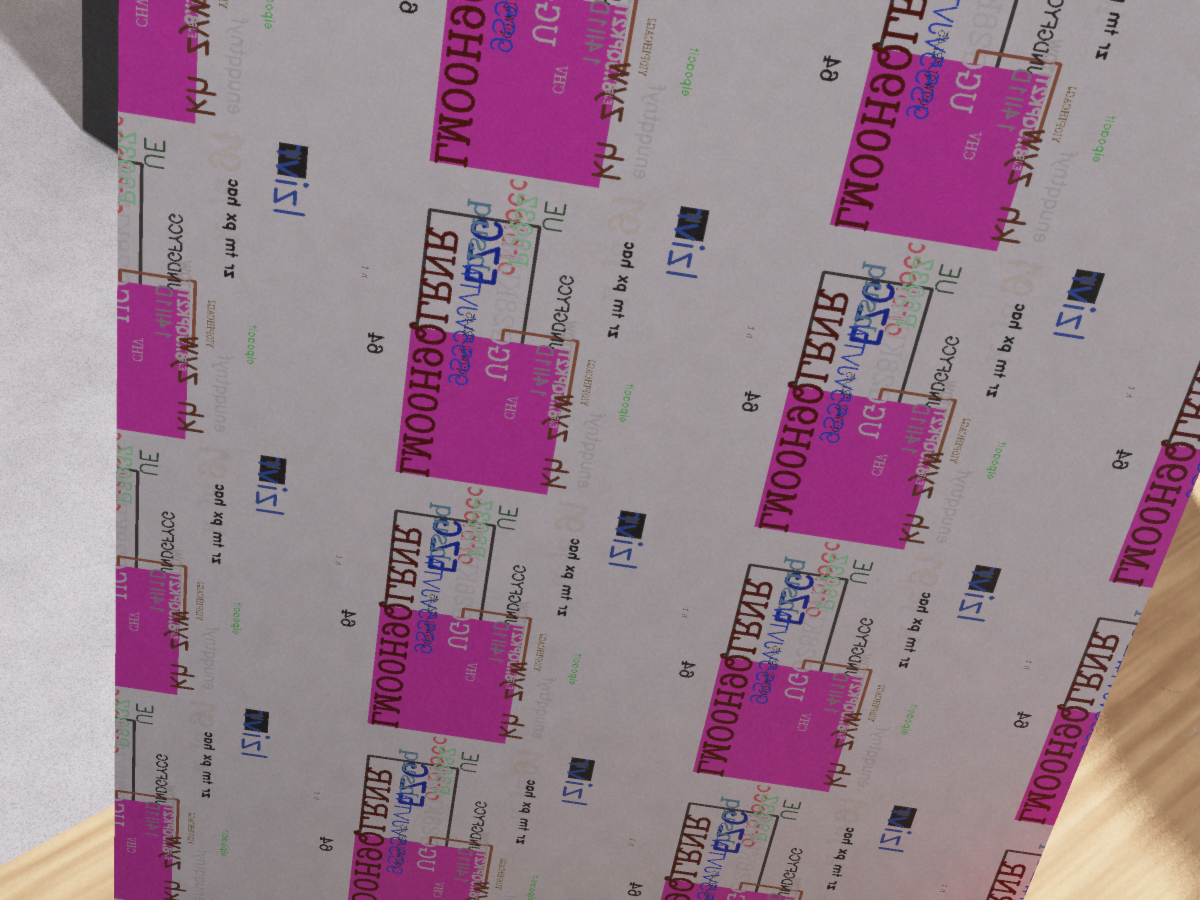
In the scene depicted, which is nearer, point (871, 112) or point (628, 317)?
point (871, 112)

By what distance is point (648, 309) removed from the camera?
365mm

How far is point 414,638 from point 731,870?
89 millimetres

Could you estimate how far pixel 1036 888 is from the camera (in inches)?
22.42

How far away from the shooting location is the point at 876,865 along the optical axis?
448 millimetres

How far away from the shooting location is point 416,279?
0.365m

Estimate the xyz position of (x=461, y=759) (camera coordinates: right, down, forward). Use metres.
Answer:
(-0.028, 0.062, 0.437)

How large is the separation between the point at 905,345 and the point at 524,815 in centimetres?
13.9

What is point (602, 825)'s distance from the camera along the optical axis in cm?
44.6

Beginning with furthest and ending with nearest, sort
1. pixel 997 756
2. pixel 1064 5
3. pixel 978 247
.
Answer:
pixel 997 756 → pixel 978 247 → pixel 1064 5

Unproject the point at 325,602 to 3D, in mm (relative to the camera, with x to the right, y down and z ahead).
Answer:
(-52, 29, 412)

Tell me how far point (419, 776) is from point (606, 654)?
0.053 meters

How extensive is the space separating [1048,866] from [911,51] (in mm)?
306

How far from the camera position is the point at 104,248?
2.020 metres

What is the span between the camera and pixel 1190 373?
366 mm

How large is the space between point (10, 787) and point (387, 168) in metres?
1.250

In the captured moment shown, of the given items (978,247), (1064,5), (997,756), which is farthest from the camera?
(997,756)

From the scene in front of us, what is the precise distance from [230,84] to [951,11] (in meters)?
0.113

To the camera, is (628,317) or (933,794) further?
(933,794)

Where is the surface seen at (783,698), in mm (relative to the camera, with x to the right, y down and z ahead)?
(36, 48, 420)

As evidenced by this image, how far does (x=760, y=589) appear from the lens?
403 millimetres

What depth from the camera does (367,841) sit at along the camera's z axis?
1.489 ft
